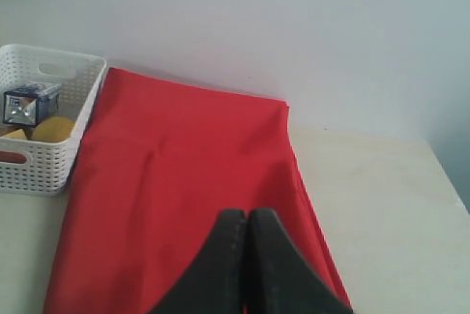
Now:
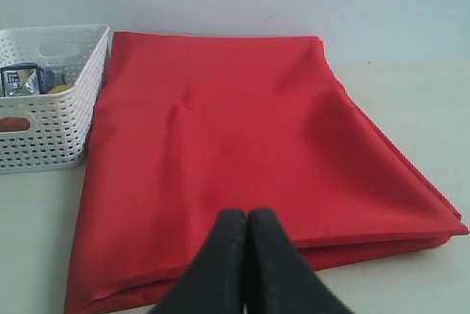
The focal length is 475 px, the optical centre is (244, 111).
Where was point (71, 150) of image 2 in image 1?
[56, 183]
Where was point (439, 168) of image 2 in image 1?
[352, 257]
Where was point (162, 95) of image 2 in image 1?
[142, 137]
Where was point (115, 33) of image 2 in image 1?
[110, 69]
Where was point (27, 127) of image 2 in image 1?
[23, 161]
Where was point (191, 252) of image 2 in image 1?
[143, 309]
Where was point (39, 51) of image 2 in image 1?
[38, 68]
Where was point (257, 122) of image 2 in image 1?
[218, 180]
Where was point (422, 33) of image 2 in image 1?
[373, 117]
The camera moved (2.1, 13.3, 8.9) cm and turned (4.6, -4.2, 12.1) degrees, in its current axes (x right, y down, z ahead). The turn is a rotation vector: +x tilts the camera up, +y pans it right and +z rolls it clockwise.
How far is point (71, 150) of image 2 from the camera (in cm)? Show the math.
Same point in image 1: (56, 183)
Lens distortion: small
Without the rotation = (56, 183) rotated by (-4.6, 4.2, -12.1) degrees = (115, 254)
Parallax in y = 254 − 150 = 104 px
Pixels from centre = 254 − 111 = 143 px
Depth = (focal length × move down − pixels from centre × move ahead) / parallax = (475 × 13.3 − 143 × 8.9) / 104 = (6317.5 − 1272.7) / 104 = 5044.8 / 104 = 48.5 cm
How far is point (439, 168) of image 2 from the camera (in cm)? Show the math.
Same point in image 1: (352, 257)
Lens distortion: small
Without the rotation = (352, 257) rotated by (-4.6, 4.2, -12.1) degrees = (427, 272)
Parallax in y = 272 − 168 = 104 px
Pixels from centre = 272 − 111 = 161 px
Depth = (focal length × move down − pixels from centre × move ahead) / parallax = (475 × 13.3 − 161 × 8.9) / 104 = (6317.5 − 1432.9) / 104 = 4884.6 / 104 = 47.0 cm
